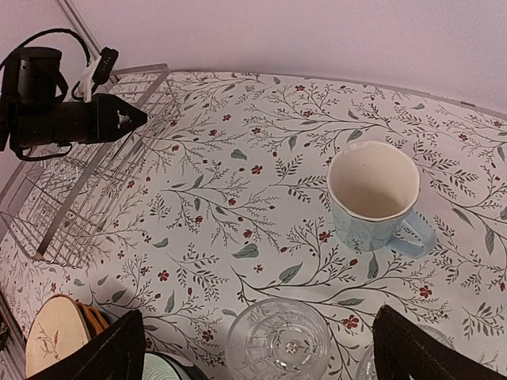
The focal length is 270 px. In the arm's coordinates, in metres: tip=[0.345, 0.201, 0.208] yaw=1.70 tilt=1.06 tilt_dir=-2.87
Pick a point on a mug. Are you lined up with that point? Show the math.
Mug: at (372, 177)
Spot straight below the gripper: (306, 340)
Offset right in the image ≈ 0.090 m
Offset up in the image ≈ 0.142 m
Image right, in the arm's axes = (cos(yaw), sin(yaw)) = (cos(1.70), sin(1.70)) = (-0.129, 0.992)
Image up, in the arm's axes = (-sin(yaw), cos(yaw)) = (-0.992, -0.129)
Move = offset right * image right + offset up * image up = 0.090 * (-0.129, 0.992) + 0.142 * (-0.992, -0.129) = (-0.152, 0.071) m
Target = tip + move = (0.345, 0.201) + (-0.152, 0.071) = (0.193, 0.272) m
Length of the move = sqrt((-0.152)^2 + 0.071^2) = 0.168 m
Lined up (within 0.02 m)? 0.168 >= 0.02, so no
